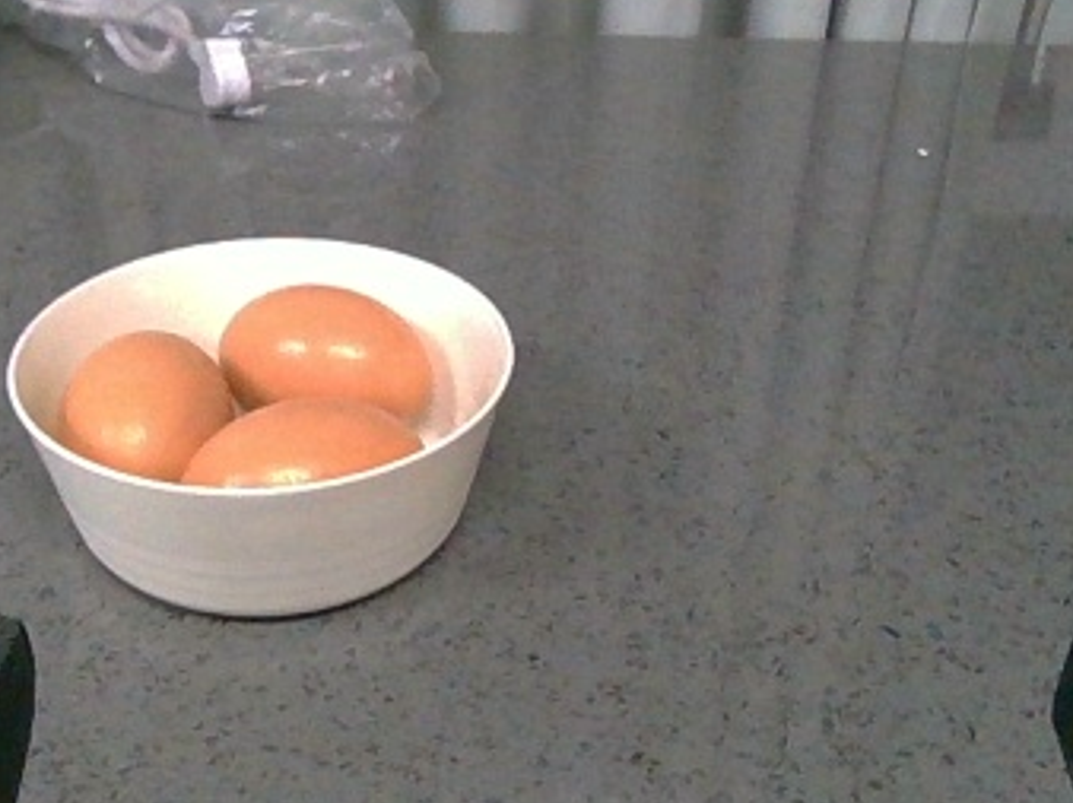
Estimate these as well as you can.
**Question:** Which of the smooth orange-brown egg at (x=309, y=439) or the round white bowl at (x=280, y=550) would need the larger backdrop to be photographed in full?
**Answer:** the round white bowl

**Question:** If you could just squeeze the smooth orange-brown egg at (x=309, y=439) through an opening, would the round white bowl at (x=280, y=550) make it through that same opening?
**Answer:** no

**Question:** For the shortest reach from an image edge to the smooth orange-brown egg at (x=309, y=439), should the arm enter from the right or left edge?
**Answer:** left

